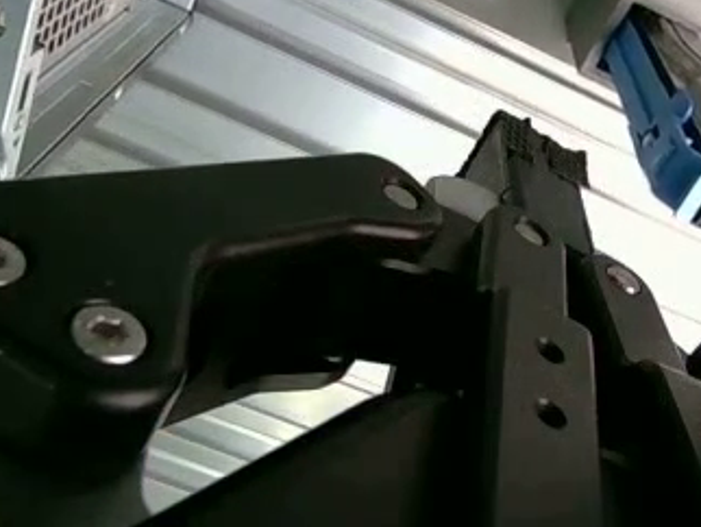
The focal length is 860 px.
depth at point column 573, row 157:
15.7 cm
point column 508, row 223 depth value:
12.0 cm
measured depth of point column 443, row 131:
37.7 cm
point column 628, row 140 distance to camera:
36.7 cm
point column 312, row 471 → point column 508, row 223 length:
5.6 cm
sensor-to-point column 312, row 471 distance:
7.7 cm
